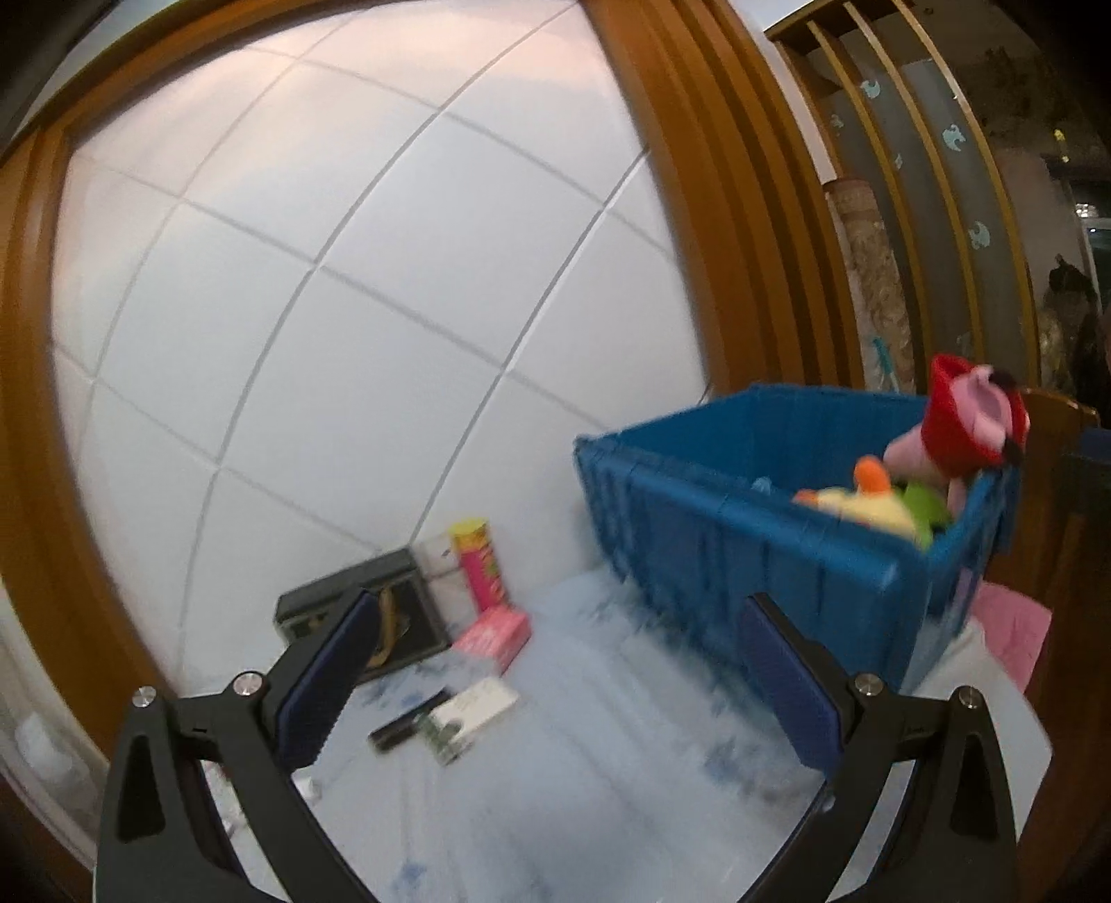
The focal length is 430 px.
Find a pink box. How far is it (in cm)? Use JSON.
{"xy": [499, 635], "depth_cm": 63.5}
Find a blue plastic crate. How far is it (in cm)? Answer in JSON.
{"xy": [680, 519], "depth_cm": 41.5}
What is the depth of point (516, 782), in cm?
40.8
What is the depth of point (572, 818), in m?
0.345
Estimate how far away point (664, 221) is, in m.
0.826
